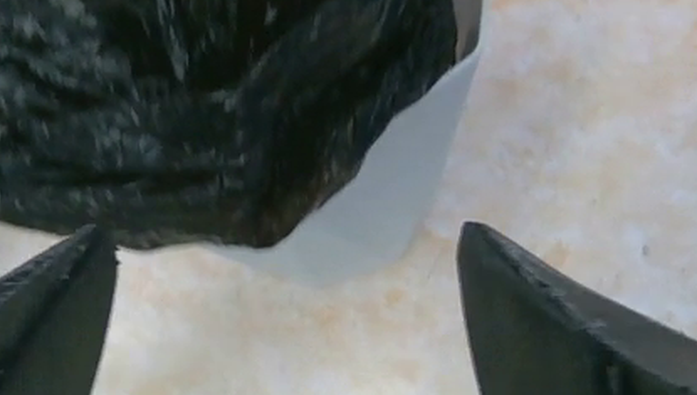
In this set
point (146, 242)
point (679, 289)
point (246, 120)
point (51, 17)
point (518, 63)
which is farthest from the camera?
point (518, 63)

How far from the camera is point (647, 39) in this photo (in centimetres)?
54.2

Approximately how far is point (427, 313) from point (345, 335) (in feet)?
0.19

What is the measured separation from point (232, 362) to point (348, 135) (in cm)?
34.6

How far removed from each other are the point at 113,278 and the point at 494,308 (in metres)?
0.08

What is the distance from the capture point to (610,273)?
0.50m

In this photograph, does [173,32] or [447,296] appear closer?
[173,32]

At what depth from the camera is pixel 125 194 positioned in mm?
206

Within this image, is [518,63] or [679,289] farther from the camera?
[518,63]

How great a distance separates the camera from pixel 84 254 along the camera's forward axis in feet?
0.41

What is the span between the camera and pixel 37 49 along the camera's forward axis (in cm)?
25.4

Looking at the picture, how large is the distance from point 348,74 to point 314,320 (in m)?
0.33

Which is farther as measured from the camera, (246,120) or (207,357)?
(207,357)

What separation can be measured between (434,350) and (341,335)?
63 millimetres

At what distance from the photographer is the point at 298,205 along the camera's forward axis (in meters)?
0.20

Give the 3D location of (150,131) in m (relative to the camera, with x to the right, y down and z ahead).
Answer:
(-0.055, -0.018, 0.198)

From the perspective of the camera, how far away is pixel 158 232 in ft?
0.67

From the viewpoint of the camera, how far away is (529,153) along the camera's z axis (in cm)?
52.8

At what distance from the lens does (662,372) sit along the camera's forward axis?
0.08 metres

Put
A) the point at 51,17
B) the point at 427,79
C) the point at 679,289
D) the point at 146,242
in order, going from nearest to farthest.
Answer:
the point at 146,242 < the point at 427,79 < the point at 51,17 < the point at 679,289

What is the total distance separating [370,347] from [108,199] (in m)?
0.32

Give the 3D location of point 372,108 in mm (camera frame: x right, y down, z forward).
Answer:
(6, -26, 213)

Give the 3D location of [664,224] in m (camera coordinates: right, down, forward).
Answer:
(0.211, 0.017, 0.502)
